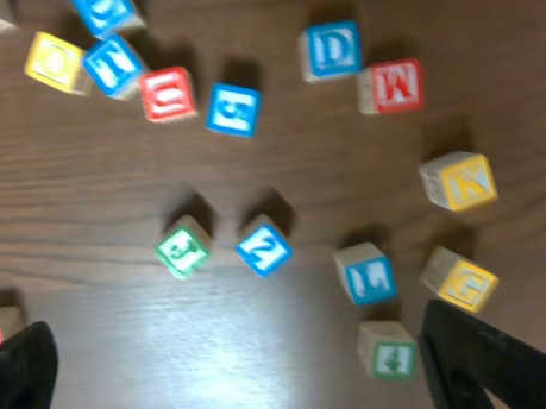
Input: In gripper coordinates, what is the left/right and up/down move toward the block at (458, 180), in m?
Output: 0.153 m to the right and 0.021 m down
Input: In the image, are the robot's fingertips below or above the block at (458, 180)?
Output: below
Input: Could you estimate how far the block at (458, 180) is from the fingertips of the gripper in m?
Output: 0.227 m
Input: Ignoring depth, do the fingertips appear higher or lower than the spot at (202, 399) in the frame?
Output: higher
